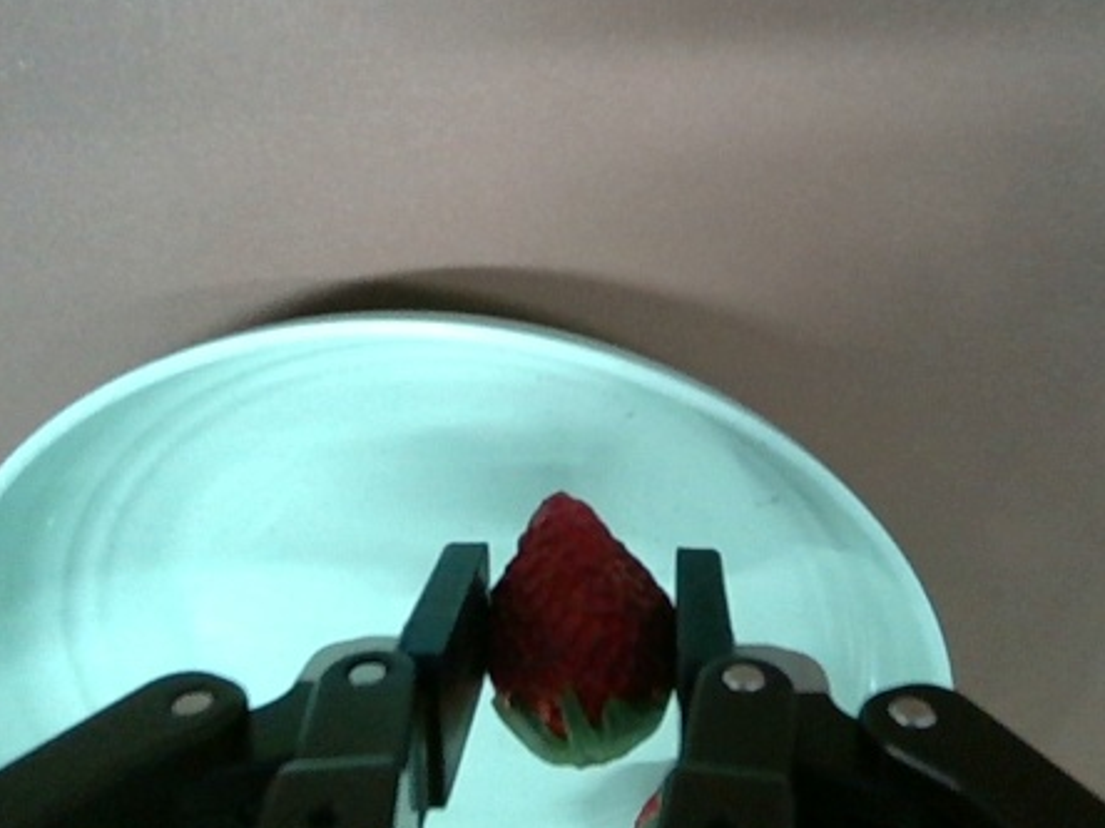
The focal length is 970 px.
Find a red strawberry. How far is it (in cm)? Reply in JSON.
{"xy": [586, 622], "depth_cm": 13.7}
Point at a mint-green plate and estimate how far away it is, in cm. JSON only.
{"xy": [242, 506], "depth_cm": 19.3}
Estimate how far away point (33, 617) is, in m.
0.194
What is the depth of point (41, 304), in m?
0.179
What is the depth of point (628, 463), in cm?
18.6
